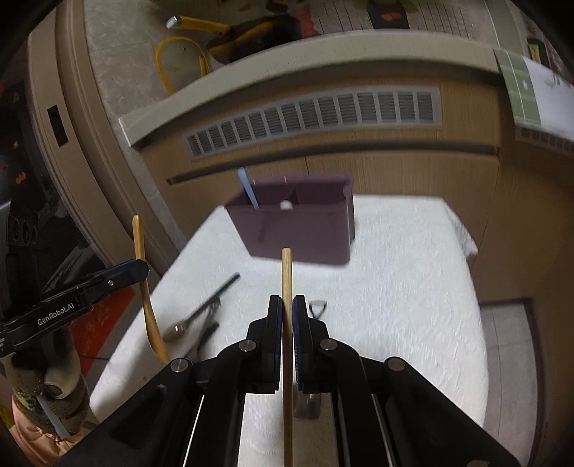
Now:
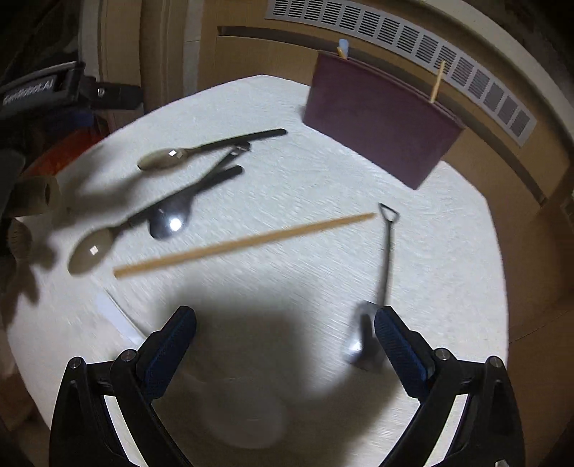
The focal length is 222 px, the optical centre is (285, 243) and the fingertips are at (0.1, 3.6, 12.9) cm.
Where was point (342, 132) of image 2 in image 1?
[276, 248]
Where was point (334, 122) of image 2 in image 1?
[269, 242]
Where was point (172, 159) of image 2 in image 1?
[179, 332]
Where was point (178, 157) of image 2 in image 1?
[181, 329]
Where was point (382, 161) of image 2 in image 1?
[310, 257]
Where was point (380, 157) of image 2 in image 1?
[307, 255]
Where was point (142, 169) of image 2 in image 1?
[167, 342]
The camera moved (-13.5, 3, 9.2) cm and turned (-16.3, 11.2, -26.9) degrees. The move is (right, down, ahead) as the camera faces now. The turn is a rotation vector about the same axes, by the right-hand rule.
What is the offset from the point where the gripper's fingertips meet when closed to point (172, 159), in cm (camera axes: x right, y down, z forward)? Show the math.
In image 1: (179, 332)
Lens distortion: too large to triangulate
Estimated depth ≈ 16.9 cm
Right of the camera ≈ -10.1 cm
Down from the camera ≈ -7.5 cm
From the fingertips = (right, down, depth) - fingertips = (-10.1, -7.5, 16.9) - (0.1, 3.6, 12.9) = (-10.2, -11.1, 4.0) cm
Between the fingers? no
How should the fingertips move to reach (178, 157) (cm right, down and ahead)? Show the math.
In image 1: (181, 329)
Lens distortion: too large to triangulate
Estimated depth ≈ 17.2 cm
Right of the camera ≈ -9.7 cm
Down from the camera ≈ -7.8 cm
From the fingertips = (right, down, depth) - fingertips = (-9.7, -7.8, 17.2) - (0.1, 3.6, 12.9) = (-9.8, -11.4, 4.3) cm
Between the fingers? no
